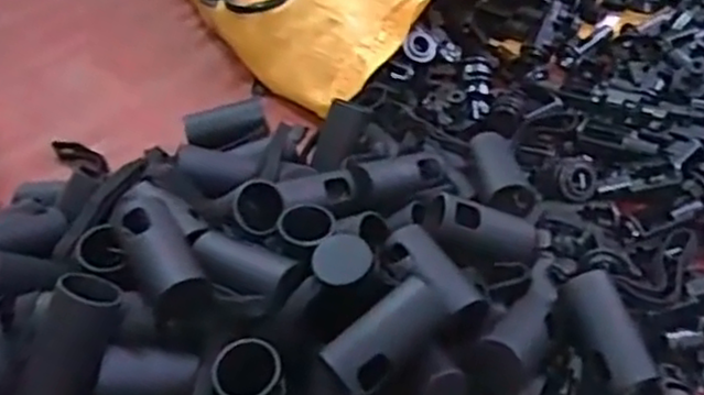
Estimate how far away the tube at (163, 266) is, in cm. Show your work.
Endpoints: (128, 198), (192, 318)
Physical span ≈ 7.0 cm
Span in the image = √((192 - 128)² + (318 - 198)²) = 136 px
Focal length ≈ 760 px
Depth = focal length · physical span / span in the image = 760 · 7.0 / 136 = 39.1 cm
